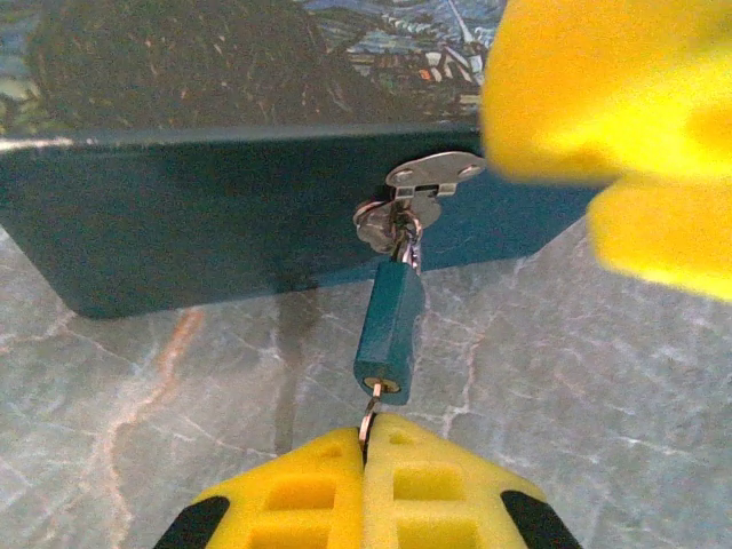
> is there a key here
yes
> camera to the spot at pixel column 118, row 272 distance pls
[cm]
9.9
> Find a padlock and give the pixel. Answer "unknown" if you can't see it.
column 388, row 326
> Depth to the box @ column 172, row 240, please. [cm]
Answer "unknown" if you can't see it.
9.3
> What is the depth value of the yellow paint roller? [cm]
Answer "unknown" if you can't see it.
unknown
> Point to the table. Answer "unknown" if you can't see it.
column 595, row 400
